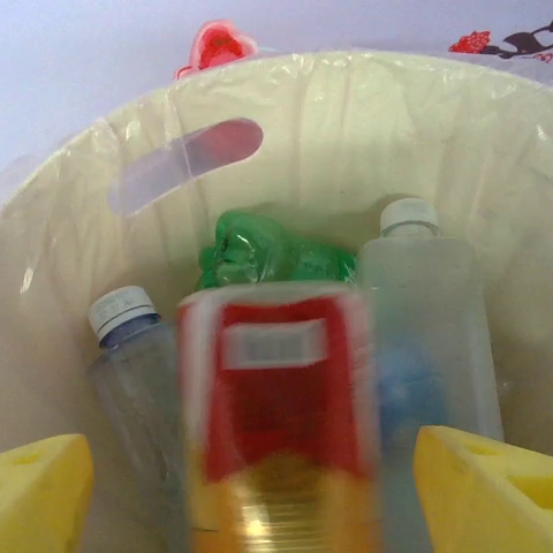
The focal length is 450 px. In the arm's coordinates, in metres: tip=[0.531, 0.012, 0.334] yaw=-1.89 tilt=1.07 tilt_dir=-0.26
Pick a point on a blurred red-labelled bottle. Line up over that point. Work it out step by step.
Blurred red-labelled bottle: pixel (275, 415)
Spot straight below the gripper: (263, 478)
Error right in the image ≈ 0.004 m
Error up in the image ≈ 0.015 m
Image right, in the arm's axes = (cos(yaw), sin(yaw)) = (cos(-1.89), sin(-1.89)) = (-0.314, -0.949)
Image up, in the arm's axes = (-sin(yaw), cos(yaw)) = (0.949, -0.314)
Move = error right * image right + error up * image up = 0.004 * (-0.314, -0.949) + 0.015 * (0.949, -0.314) = (0.013, -0.009) m
New position = tip + move = (0.531, 0.012) + (0.013, -0.009) = (0.544, 0.003) m
Length of the move = sqrt(0.013^2 + (-0.009)^2) = 0.016 m
Lined up before the move (within 0.02 m)? 0.016 < 0.02, so yes
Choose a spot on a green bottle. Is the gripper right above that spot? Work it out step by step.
Green bottle: pixel (257, 255)
Spot straight below the gripper: (263, 478)
Error right in the image ≈ -0.005 m
Error up in the image ≈ 0.131 m
Image right, in the arm's axes = (cos(yaw), sin(yaw)) = (cos(-1.89), sin(-1.89)) = (-0.314, -0.949)
Image up, in the arm's axes = (-sin(yaw), cos(yaw)) = (0.949, -0.314)
Move = error right * image right + error up * image up = -0.005 * (-0.314, -0.949) + 0.131 * (0.949, -0.314) = (0.126, -0.036) m
New position = tip + move = (0.531, 0.012) + (0.126, -0.036) = (0.657, -0.024) m
Length of the move = sqrt(0.126^2 + (-0.036)^2) = 0.131 m
Lined up (within 0.02 m)? 0.131 >= 0.02, so no
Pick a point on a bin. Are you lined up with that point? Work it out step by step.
Bin: pixel (10, 322)
Spot straight below the gripper: (263, 478)
Error right in the image ≈ -0.100 m
Error up in the image ≈ 0.066 m
Image right, in the arm's axes = (cos(yaw), sin(yaw)) = (cos(-1.89), sin(-1.89)) = (-0.314, -0.949)
Image up, in the arm's axes = (-sin(yaw), cos(yaw)) = (0.949, -0.314)
Move = error right * image right + error up * image up = -0.100 * (-0.314, -0.949) + 0.066 * (0.949, -0.314) = (0.094, 0.074) m
New position = tip + move = (0.531, 0.012) + (0.094, 0.074) = (0.625, 0.086) m
Length of the move = sqrt(0.094^2 + 0.074^2) = 0.120 m
Lined up (within 0.02 m)? 0.120 >= 0.02, so no
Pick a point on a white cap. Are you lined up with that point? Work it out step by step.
White cap: pixel (122, 310)
Spot straight below the gripper: (263, 478)
Error right in the image ≈ -0.074 m
Error up in the image ≈ 0.096 m
Image right, in the arm's axes = (cos(yaw), sin(yaw)) = (cos(-1.89), sin(-1.89)) = (-0.314, -0.949)
Image up, in the arm's axes = (-sin(yaw), cos(yaw)) = (0.949, -0.314)
Move = error right * image right + error up * image up = -0.074 * (-0.314, -0.949) + 0.096 * (0.949, -0.314) = (0.114, 0.040) m
New position = tip + move = (0.531, 0.012) + (0.114, 0.040) = (0.645, 0.052) m
Length of the move = sqrt(0.114^2 + 0.040^2) = 0.121 m
Lined up (within 0.02 m)? 0.121 >= 0.02, so no
